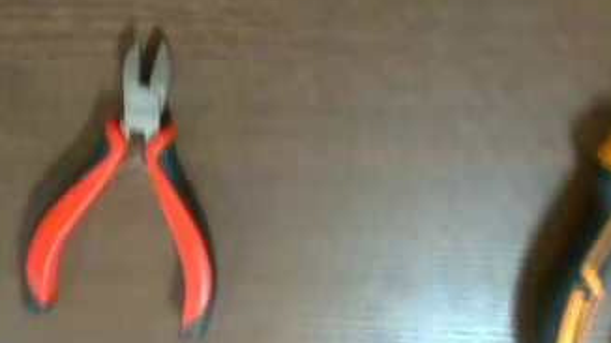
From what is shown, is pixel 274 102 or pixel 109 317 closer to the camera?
pixel 274 102

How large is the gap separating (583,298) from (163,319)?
15.6 centimetres

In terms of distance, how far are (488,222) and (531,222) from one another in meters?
0.016

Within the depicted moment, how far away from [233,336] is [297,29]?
4.82 inches

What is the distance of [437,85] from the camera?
21.2cm

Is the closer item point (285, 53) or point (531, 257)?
point (285, 53)

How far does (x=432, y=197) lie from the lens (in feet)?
0.739

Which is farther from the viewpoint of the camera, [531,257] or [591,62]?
[531,257]

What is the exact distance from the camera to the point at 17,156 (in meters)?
0.217

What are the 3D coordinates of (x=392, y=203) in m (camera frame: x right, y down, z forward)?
(0.032, 0.012, 0.225)

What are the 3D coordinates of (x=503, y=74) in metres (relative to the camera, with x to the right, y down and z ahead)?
(0.068, -0.034, 0.211)

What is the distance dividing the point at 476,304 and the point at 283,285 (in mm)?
76

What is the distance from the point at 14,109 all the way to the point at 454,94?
15.5 cm

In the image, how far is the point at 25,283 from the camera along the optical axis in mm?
220

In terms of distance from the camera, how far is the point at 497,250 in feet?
0.763

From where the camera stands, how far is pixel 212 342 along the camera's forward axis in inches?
9.57

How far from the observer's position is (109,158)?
205 millimetres

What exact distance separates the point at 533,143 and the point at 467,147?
24 millimetres

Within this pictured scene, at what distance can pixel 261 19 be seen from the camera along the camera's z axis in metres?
0.204

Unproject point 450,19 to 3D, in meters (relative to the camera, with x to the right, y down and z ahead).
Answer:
(0.049, -0.051, 0.205)

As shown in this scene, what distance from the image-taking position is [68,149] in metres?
0.217
